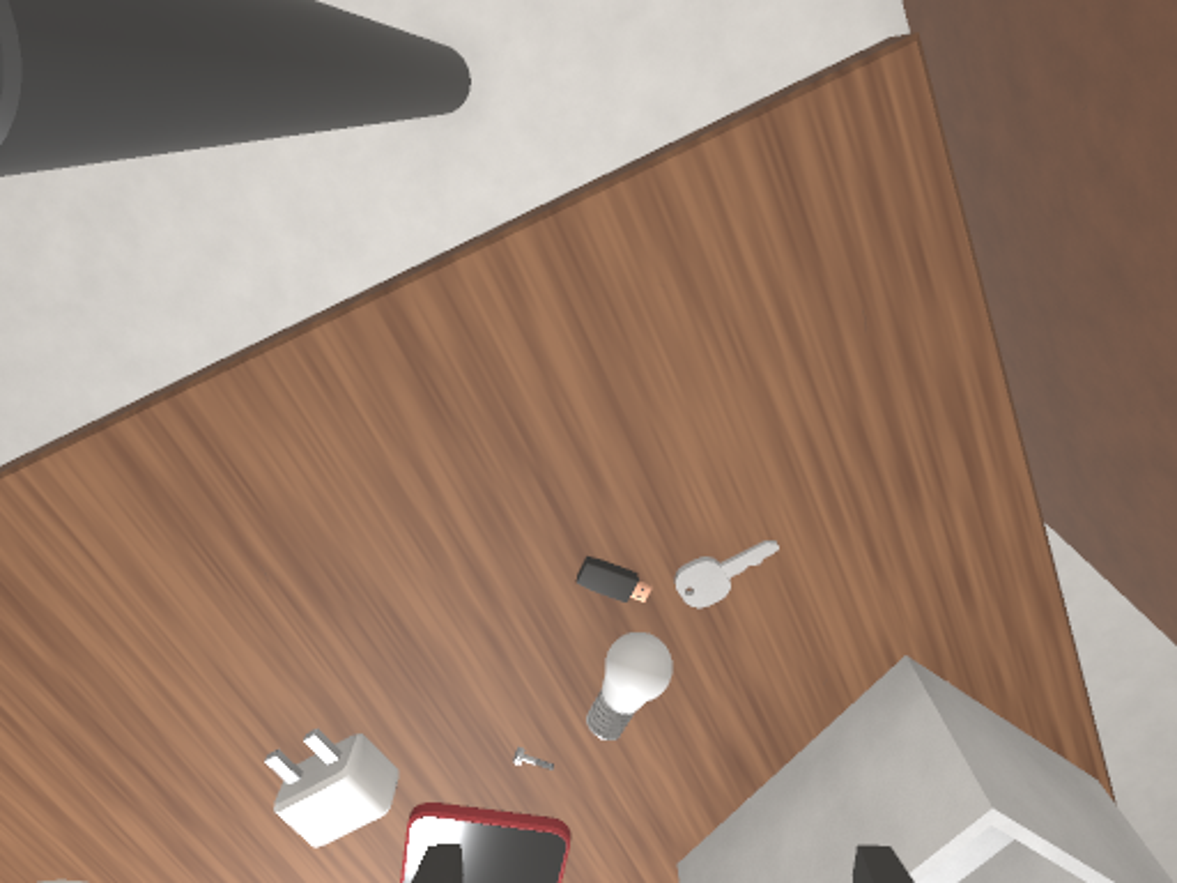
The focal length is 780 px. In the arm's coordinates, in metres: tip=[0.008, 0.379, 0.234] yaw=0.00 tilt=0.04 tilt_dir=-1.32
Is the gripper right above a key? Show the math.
Key: at (716, 573)
Going straight down, the gripper lands at: (618, 434)
Gap right in the image ≈ 0.039 m
Gap up in the image ≈ -0.059 m
Image right, in the arm's axes = (cos(yaw), sin(yaw)) = (cos(0.00), sin(0.00)) = (1.000, 0.000)
Image up, in the arm's axes = (-sin(yaw), cos(yaw)) = (0.000, 1.000)
Move = gap right × image right + gap up × image up = 0.039 × (1.000, 0.000) + (-0.059) × (0.000, 1.000) = (0.039, -0.059) m
New position = tip + move = (0.008, 0.379) + (0.039, -0.059) = (0.047, 0.320) m
Length of the move = √(0.039² + (-0.059)²) = 0.071 m
Lined up (within 0.02 m)? 0.071 ≥ 0.02, so no
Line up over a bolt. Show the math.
Bolt: at (529, 759)
Going straight down, the gripper lands at: (618, 434)
Gap right in the image ≈ -0.039 m
Gap up in the image ≈ -0.157 m
Image right, in the arm's axes = (cos(yaw), sin(yaw)) = (cos(0.00), sin(0.00)) = (1.000, 0.000)
Image up, in the arm's axes = (-sin(yaw), cos(yaw)) = (0.000, 1.000)
Move = gap right × image right + gap up × image up = -0.039 × (1.000, 0.000) + (-0.157) × (0.000, 1.000) = (-0.039, -0.157) m
New position = tip + move = (0.008, 0.379) + (-0.039, -0.157) = (-0.031, 0.222) m
Length of the move = √((-0.039)² + (-0.157)²) = 0.162 m
Lined up before moving (within 0.02 m)? 0.162 ≥ 0.02, so no
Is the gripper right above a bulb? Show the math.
Bulb: at (628, 681)
Going straight down, the gripper lands at: (618, 434)
Gap right in the image ≈ 0.004 m
Gap up in the image ≈ -0.094 m
Image right, in the arm's axes = (cos(yaw), sin(yaw)) = (cos(0.00), sin(0.00)) = (1.000, 0.000)
Image up, in the arm's axes = (-sin(yaw), cos(yaw)) = (0.000, 1.000)
Move = gap right × image right + gap up × image up = 0.004 × (1.000, 0.000) + (-0.094) × (0.000, 1.000) = (0.004, -0.094) m
New position = tip + move = (0.008, 0.379) + (0.004, -0.094) = (0.012, 0.285) m
Length of the move = √(0.004² + (-0.094)²) = 0.094 m
Lined up (within 0.02 m)? 0.094 ≥ 0.02, so no
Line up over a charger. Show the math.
Charger: at (334, 787)
Going straight down, the gripper lands at: (618, 434)
Gap right in the image ≈ -0.119 m
Gap up in the image ≈ -0.151 m
Image right, in the arm's axes = (cos(yaw), sin(yaw)) = (cos(0.00), sin(0.00)) = (1.000, 0.000)
Image up, in the arm's axes = (-sin(yaw), cos(yaw)) = (0.000, 1.000)
Move = gap right × image right + gap up × image up = -0.119 × (1.000, 0.000) + (-0.151) × (0.000, 1.000) = (-0.119, -0.151) m
New position = tip + move = (0.008, 0.379) + (-0.119, -0.151) = (-0.111, 0.228) m
Length of the move = √((-0.119)² + (-0.151)²) = 0.192 m
Lined up before moving (within 0.02 m)? 0.192 ≥ 0.02, so no
